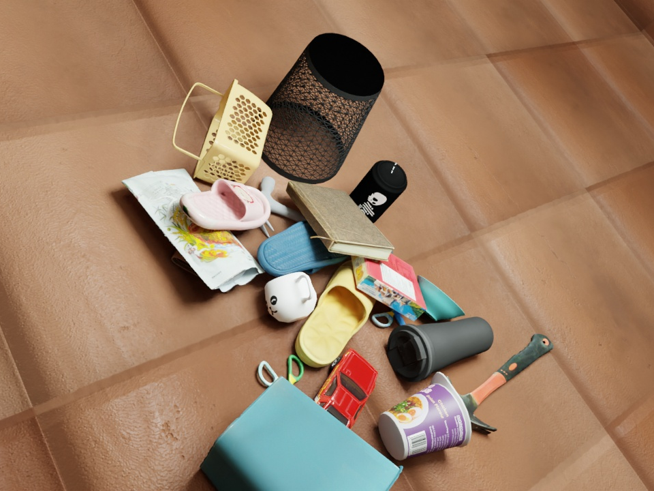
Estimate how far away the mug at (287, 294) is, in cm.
109.8
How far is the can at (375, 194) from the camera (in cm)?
128.8
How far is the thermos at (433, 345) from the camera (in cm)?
119.9
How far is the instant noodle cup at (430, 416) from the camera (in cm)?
108.3
